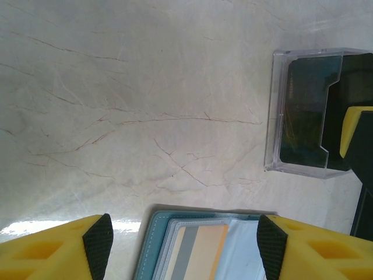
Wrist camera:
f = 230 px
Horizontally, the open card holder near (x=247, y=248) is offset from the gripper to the right.
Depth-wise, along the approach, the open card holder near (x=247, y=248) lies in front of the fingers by 7.6 centimeters.
